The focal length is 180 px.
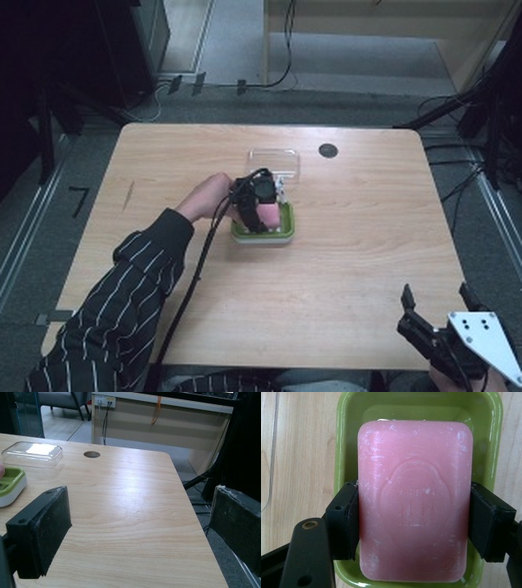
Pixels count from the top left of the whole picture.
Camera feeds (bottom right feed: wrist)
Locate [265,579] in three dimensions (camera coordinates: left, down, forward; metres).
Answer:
(0.042, 0.030, 0.059)

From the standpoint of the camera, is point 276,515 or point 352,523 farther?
point 276,515

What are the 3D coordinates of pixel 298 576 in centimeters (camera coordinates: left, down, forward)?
(2.4, 2.3, 4.6)

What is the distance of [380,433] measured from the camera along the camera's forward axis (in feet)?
0.237

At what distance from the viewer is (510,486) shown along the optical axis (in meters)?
0.126

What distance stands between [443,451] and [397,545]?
0.045 meters

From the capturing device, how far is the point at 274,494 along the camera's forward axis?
151 millimetres

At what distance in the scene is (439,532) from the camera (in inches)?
3.03

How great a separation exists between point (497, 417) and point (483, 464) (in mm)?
25

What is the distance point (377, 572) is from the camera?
83 mm

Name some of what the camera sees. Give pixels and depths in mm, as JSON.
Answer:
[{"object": "green soap dish", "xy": [346, 441], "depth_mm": 106}, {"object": "pink soap bar", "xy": [414, 502], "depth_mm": 75}]

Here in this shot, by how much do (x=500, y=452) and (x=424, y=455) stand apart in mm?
84

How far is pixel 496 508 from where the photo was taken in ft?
0.216

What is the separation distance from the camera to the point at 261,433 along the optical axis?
0.147 m

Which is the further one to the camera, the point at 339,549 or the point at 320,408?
the point at 320,408

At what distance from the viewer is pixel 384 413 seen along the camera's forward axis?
114 millimetres

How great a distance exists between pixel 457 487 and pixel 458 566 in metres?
0.037

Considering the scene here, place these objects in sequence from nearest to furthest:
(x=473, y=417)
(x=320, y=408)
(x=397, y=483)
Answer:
(x=397, y=483), (x=473, y=417), (x=320, y=408)
